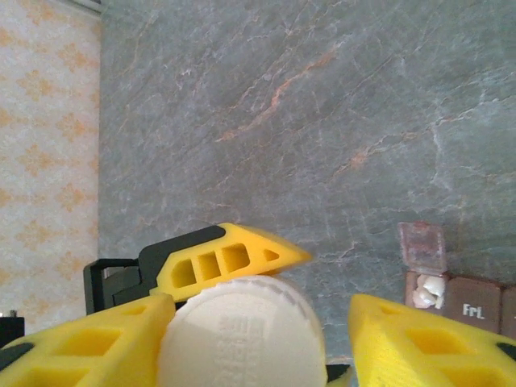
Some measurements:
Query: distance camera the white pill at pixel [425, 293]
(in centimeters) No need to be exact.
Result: 22 centimeters.
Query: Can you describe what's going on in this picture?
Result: A yellow and black gripper is at a round white lid with a ridged edge, above a grey marble-patterned surface. A brown compartment case at the right has one clear lid open, showing small white pieces inside. A strip with an orange floral pattern on a pale background runs down the left side.
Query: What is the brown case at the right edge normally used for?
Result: Sorting pills by day
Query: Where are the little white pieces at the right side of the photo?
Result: They are in the open compartment of the brown case.
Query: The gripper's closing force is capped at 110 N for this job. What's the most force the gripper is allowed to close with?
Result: 110 N
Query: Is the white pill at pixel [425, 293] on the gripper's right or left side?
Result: Right.
